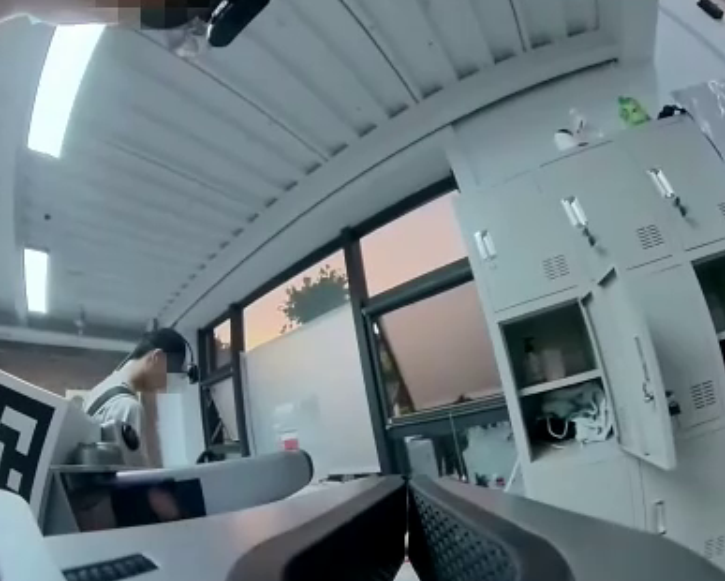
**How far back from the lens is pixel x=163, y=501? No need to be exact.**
I'd estimate 10 cm.

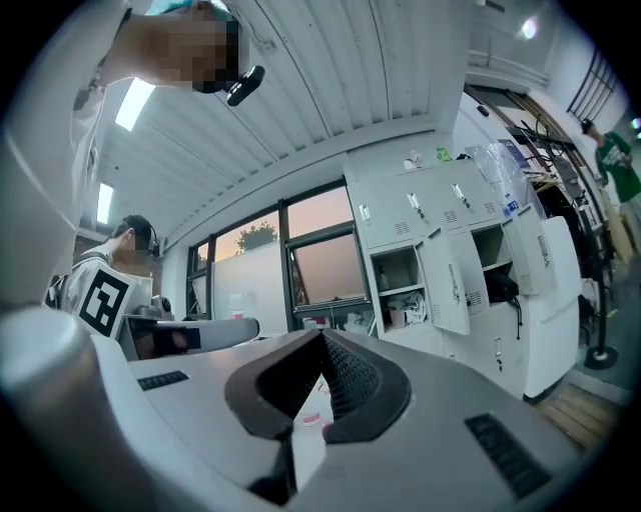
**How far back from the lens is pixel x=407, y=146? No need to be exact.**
I'd estimate 130 cm.

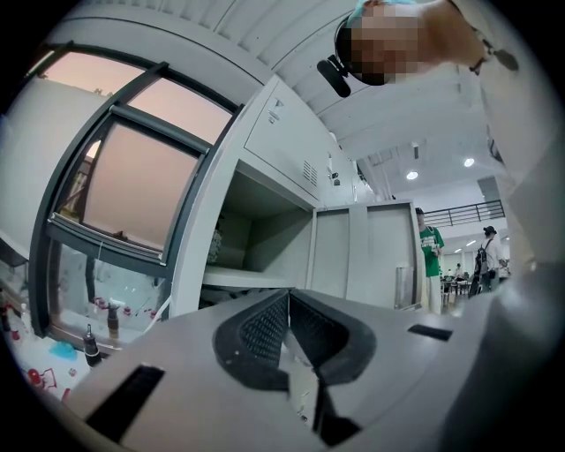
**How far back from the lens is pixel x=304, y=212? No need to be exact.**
I'd estimate 43 cm.

